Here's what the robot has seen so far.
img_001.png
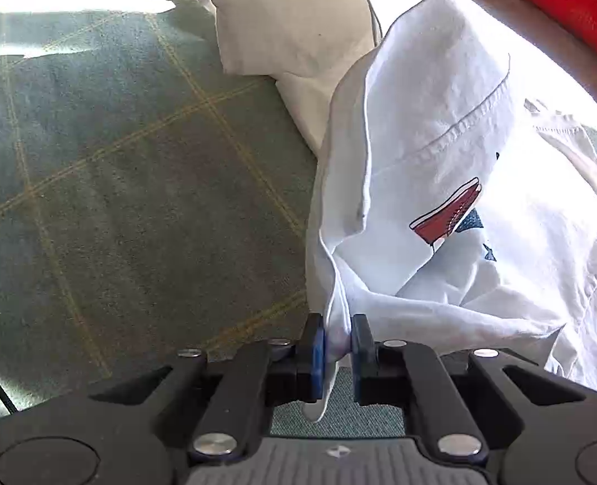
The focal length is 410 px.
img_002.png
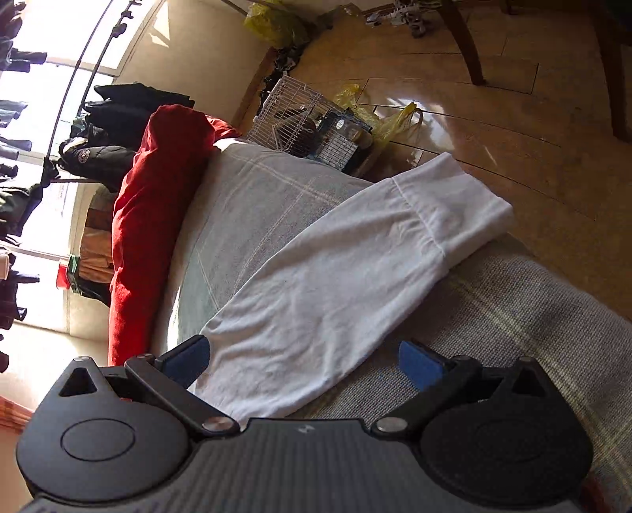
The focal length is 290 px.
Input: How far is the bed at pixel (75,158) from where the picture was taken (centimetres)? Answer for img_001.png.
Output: About 26.8 cm.
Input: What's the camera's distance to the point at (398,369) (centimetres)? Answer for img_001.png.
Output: About 9.5 cm.
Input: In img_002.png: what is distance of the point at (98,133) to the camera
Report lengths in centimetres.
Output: About 111.1 cm.
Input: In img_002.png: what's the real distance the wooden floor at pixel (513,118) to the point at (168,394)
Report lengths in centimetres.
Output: About 81.1 cm.
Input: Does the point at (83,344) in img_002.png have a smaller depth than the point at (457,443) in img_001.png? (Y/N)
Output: N.
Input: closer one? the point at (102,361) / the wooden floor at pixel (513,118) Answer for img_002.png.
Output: The wooden floor at pixel (513,118).
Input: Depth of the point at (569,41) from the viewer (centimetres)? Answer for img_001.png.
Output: About 42.1 cm.
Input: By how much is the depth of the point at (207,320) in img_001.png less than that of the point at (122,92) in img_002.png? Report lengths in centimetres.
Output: 100.9 cm.
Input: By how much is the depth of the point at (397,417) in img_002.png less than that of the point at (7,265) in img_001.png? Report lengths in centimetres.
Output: 17.3 cm.
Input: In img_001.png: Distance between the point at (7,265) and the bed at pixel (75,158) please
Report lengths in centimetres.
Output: About 9.1 cm.
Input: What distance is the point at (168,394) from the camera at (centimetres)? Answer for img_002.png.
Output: About 6.7 cm.
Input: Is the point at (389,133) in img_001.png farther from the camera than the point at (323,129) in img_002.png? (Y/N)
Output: N.
